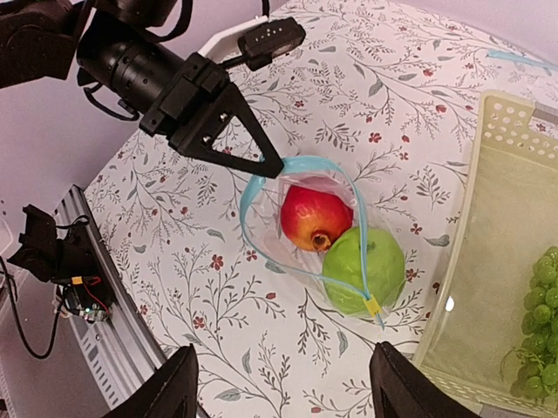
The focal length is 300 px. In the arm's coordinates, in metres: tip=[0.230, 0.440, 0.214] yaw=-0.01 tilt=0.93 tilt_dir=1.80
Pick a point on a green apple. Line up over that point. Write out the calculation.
Green apple: at (384, 254)
Where the gripper would land: (345, 345)
Error right in the image ≈ 0.043 m
Error up in the image ≈ 0.070 m
Image right, in the arm's axes = (cos(yaw), sin(yaw)) = (cos(-0.01), sin(-0.01)) = (1.000, -0.010)
Image up, in the arm's axes = (-sin(yaw), cos(yaw)) = (0.010, 1.000)
Move = error right × image right + error up × image up = 0.043 × (1.000, -0.010) + 0.070 × (0.010, 1.000) = (0.044, 0.070) m
New position = tip + move = (0.230, 0.440) + (0.044, 0.070) = (0.274, 0.510) m
Length of the move = √(0.044² + 0.070²) = 0.083 m
Lined up to begin with (within 0.02 m)? 0.083 ≥ 0.02, so no
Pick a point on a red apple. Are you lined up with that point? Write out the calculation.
Red apple: at (316, 217)
Where the gripper would land: (345, 345)
Error right in the image ≈ -0.009 m
Error up in the image ≈ 0.108 m
Image right, in the arm's axes = (cos(yaw), sin(yaw)) = (cos(-0.01), sin(-0.01)) = (1.000, -0.010)
Image up, in the arm's axes = (-sin(yaw), cos(yaw)) = (0.010, 1.000)
Move = error right × image right + error up × image up = -0.009 × (1.000, -0.010) + 0.108 × (0.010, 1.000) = (-0.008, 0.108) m
New position = tip + move = (0.230, 0.440) + (-0.008, 0.108) = (0.222, 0.548) m
Length of the move = √((-0.008)² + 0.108²) = 0.108 m
Lined up (within 0.02 m)? 0.108 ≥ 0.02, so no
